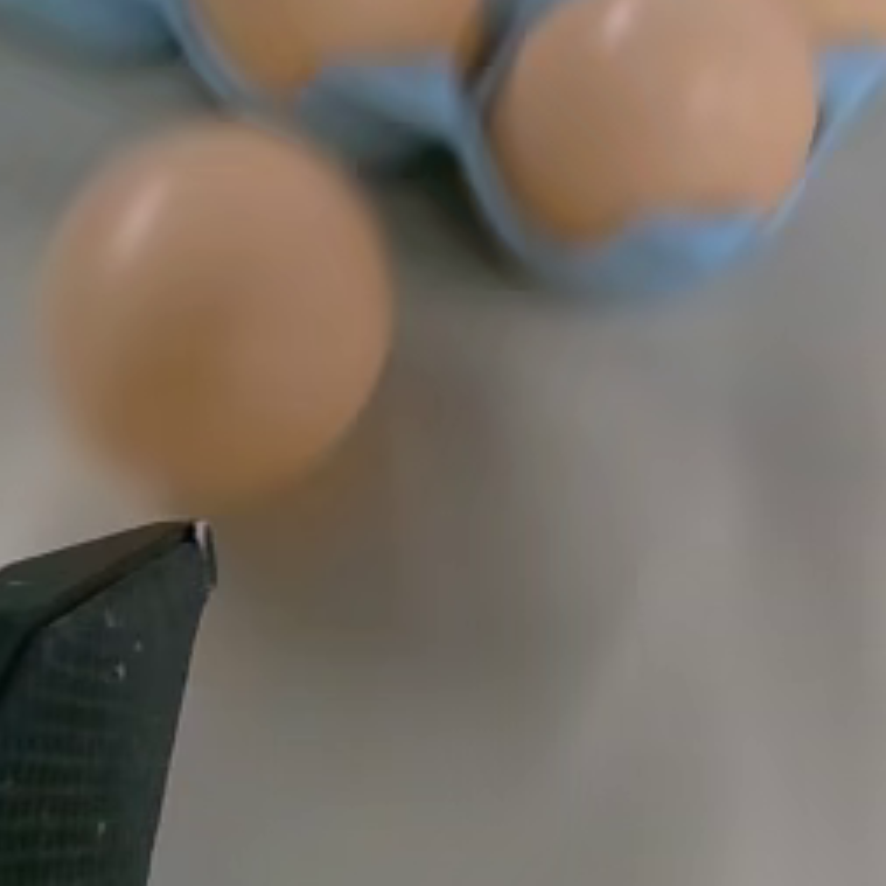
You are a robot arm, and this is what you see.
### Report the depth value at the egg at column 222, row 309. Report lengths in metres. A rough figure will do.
0.15

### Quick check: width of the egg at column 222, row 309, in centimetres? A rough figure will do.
4

